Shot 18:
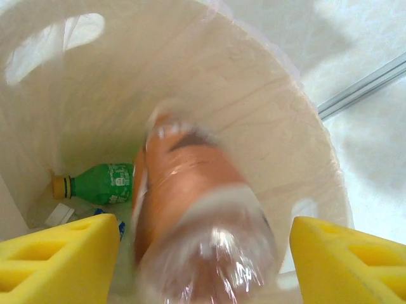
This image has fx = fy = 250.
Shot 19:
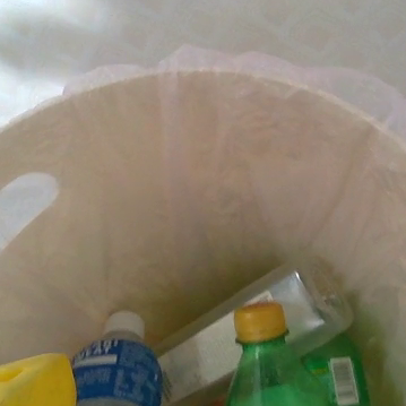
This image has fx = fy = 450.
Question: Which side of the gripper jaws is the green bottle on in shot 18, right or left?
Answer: left

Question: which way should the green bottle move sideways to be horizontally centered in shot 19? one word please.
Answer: left

